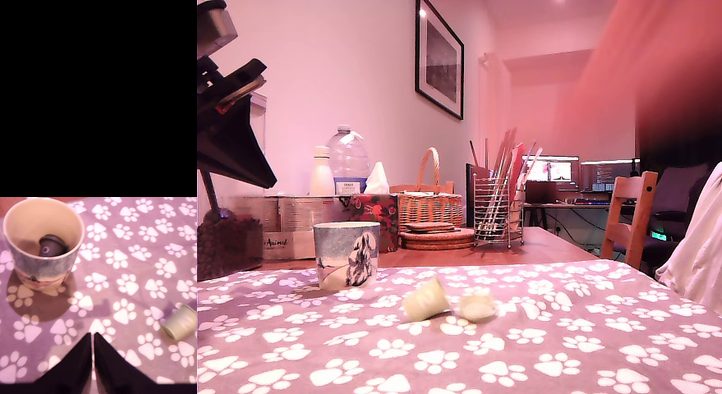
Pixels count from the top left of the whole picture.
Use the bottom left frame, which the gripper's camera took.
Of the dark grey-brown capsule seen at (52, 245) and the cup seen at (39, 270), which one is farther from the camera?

the dark grey-brown capsule

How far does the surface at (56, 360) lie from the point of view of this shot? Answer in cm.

It's about 24.5 centimetres away.

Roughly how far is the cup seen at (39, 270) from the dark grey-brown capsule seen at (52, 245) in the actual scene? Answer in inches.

2.1 inches

